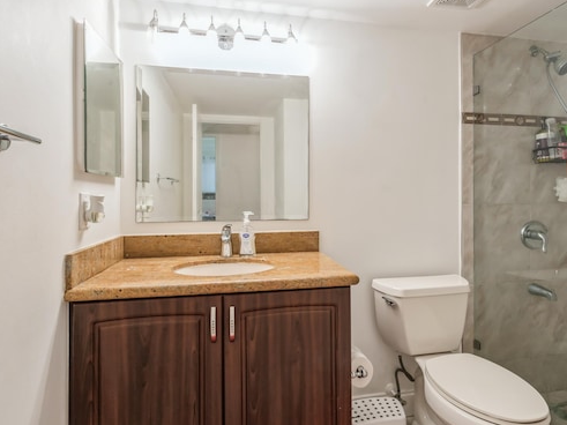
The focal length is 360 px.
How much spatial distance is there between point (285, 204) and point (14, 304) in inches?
47.3

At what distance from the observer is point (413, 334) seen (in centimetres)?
171

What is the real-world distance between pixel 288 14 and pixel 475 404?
6.37 ft

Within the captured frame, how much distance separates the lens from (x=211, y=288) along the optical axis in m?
1.25

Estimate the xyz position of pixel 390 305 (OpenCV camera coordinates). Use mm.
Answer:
(535, 459, 1767)

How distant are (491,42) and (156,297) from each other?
2.24 metres

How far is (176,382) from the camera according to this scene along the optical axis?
125 cm

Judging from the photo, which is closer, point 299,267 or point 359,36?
point 299,267

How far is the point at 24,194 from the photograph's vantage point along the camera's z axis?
97 cm

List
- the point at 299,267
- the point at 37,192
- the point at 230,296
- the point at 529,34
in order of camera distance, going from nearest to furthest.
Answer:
1. the point at 37,192
2. the point at 230,296
3. the point at 299,267
4. the point at 529,34

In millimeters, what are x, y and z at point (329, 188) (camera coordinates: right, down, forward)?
(251, -128, 1919)

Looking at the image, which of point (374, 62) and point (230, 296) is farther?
point (374, 62)

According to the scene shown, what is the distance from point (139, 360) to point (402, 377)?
56.3 inches

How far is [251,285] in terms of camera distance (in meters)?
1.27

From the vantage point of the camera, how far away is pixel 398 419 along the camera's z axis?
5.51 feet

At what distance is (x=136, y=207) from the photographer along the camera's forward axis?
180 centimetres

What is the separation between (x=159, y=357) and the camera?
4.10 ft

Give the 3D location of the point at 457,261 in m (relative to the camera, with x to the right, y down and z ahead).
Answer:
(1.02, 0.29, 2.05)

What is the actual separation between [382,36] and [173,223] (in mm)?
1501

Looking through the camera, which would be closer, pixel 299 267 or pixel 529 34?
pixel 299 267

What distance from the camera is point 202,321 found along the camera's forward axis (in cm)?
126

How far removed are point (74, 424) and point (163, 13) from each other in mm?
1737

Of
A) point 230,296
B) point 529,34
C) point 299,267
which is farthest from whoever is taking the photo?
point 529,34
